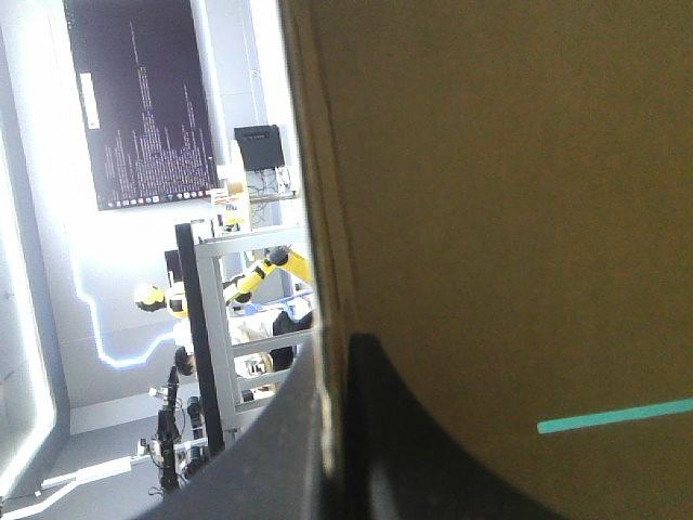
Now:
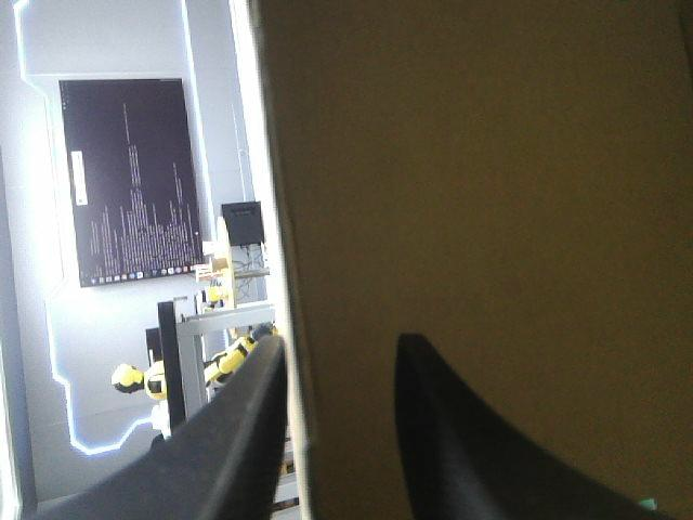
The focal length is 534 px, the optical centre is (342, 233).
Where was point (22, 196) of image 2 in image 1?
[34, 118]
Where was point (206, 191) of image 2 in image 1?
[218, 115]
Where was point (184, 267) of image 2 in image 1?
[199, 191]
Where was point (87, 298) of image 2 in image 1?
[105, 221]
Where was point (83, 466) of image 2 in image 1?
[112, 378]
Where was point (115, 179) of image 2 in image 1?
[126, 101]
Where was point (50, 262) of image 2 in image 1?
[67, 186]
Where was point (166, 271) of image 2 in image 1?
[181, 195]
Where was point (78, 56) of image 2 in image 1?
out of view
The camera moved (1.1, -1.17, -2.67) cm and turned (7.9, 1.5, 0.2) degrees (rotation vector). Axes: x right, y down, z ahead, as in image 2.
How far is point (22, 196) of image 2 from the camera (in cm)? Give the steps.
In image 1: (34, 118)
Lens distortion: small
With the camera's turn undone = (34, 118) rotated by (-7.9, -1.5, -0.2) degrees = (21, 193)
Disparity in y = 193 - 196 = -3 px, too small to triangulate
Estimated depth ~ 443.6 cm
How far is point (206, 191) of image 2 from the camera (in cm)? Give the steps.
In image 1: (218, 115)
Lens distortion: small
With the camera's turn undone = (218, 115) rotated by (-7.9, -1.5, -0.2) degrees = (206, 190)
Disparity in y = 190 - 191 = -1 px, too small to triangulate
Estimated depth ~ 477.3 cm
